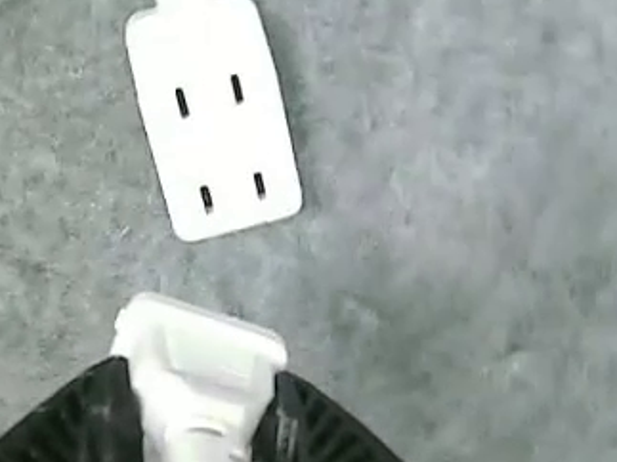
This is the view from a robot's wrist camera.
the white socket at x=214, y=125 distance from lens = 18.7 cm.
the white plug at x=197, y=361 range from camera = 12.8 cm.
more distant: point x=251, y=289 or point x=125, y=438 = Point x=251, y=289.
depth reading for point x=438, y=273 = 22.7 cm.
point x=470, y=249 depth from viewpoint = 22.6 cm.
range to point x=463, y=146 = 21.6 cm.
